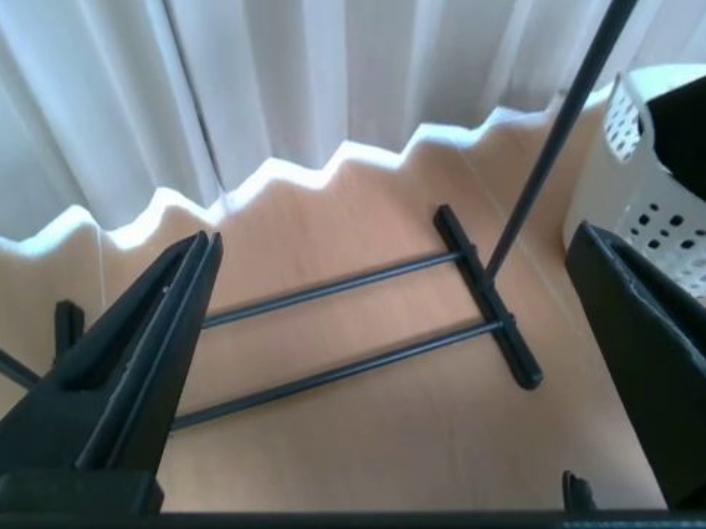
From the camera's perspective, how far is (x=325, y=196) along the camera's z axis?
1083 mm

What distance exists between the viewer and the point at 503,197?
109.7cm

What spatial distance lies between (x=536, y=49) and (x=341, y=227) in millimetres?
600

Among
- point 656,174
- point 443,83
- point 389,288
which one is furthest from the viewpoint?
point 443,83

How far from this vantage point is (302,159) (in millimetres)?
1055

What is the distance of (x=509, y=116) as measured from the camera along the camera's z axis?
1.227 m

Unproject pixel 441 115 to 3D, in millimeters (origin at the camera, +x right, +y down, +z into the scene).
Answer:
(215, -361, 1158)

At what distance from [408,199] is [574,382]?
0.508 metres

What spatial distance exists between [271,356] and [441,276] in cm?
36.9

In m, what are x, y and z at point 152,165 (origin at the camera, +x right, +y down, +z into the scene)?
(-0.398, -0.197, 0.954)

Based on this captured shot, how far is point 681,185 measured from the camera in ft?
2.189

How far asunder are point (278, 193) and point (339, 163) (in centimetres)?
16.4

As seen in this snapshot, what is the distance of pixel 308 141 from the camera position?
1.011 meters

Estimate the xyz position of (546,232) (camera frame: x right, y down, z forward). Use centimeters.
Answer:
(42.1, -6.9, 104.1)

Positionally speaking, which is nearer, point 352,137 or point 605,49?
point 605,49

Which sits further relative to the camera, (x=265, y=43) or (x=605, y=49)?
(x=265, y=43)

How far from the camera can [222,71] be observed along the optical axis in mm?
817

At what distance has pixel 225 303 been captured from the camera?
0.923 metres

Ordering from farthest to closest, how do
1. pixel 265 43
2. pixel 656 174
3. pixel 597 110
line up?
pixel 597 110 → pixel 265 43 → pixel 656 174

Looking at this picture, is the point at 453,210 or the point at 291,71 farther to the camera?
the point at 453,210

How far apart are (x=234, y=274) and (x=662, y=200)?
752mm

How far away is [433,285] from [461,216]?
196mm

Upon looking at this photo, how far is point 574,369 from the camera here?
0.867 metres
